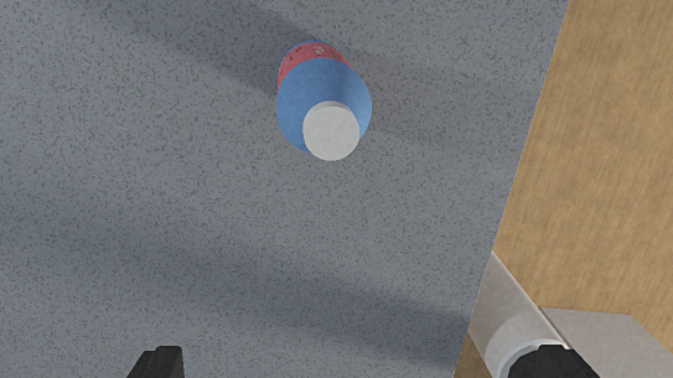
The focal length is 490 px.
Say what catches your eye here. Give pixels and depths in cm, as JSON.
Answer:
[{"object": "bottle", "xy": [315, 89], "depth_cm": 28.3}]

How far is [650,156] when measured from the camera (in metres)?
1.439

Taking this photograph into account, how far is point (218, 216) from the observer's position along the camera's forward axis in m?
0.467

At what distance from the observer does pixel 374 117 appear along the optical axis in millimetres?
445

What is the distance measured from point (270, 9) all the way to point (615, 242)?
58.71 inches

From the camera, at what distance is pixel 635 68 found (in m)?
1.333

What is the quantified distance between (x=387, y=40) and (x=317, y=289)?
254 millimetres

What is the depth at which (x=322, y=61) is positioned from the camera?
30.1 centimetres

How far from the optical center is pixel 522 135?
46.6 cm

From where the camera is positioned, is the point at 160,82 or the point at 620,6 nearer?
the point at 160,82

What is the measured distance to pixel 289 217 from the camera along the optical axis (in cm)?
47.5

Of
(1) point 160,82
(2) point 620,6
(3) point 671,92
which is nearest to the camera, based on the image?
(1) point 160,82

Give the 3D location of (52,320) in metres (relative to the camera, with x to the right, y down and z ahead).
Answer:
(-0.286, 0.132, 0.493)

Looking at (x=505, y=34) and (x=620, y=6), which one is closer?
(x=505, y=34)

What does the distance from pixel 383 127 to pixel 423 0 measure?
4.40 inches

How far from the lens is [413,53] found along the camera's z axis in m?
0.427

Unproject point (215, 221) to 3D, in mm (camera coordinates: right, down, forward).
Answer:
(-116, 31, 469)

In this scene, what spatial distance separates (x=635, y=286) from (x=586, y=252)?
232 mm
